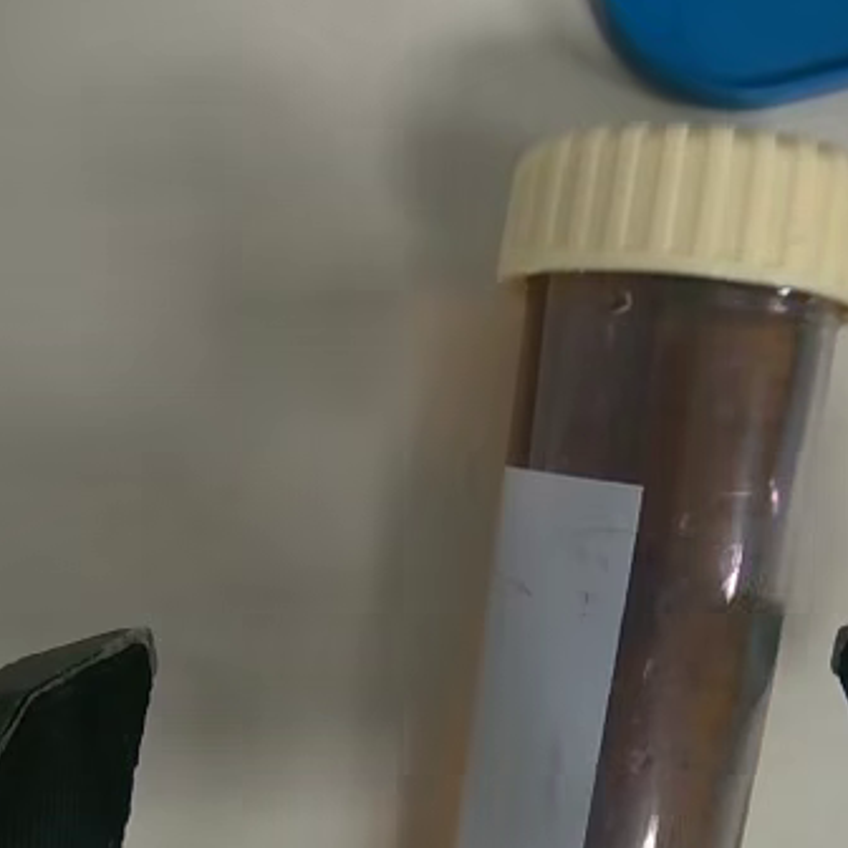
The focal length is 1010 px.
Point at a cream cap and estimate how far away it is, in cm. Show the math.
Position in the image: (733, 205)
Endpoints: (692, 273), (708, 128)
Apparent size = √((708 - 692)² + (273 - 128)²) = 146 px
Physical size ≈ 1.3 cm
Distance = focal length × physical size / apparent size = 1010 × 1.3 / 146 = 9.0 cm
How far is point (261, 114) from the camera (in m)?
0.11
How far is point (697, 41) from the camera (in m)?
0.10
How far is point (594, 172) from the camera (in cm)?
9.0
